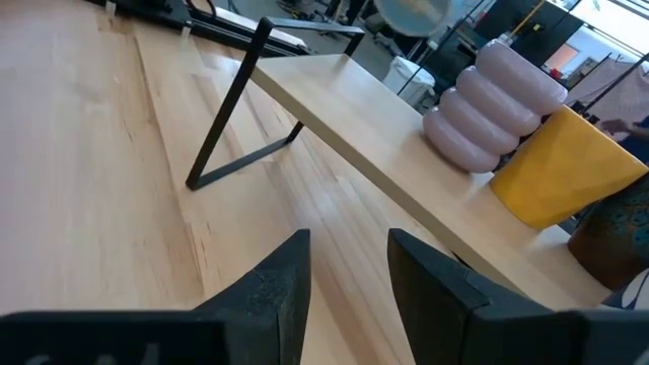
point <69, 226> depth estimate = 241 millimetres.
point <275, 131> depth estimate = 485 millimetres.
point <201, 127> depth estimate = 403 millimetres.
point <332, 260> depth estimate = 360 millimetres.
point <105, 24> depth estimate = 451 millimetres.
point <131, 165> depth estimate = 309 millimetres.
camera range to point <263, 186> = 387 millimetres.
point <131, 165> → point <201, 127> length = 112 millimetres.
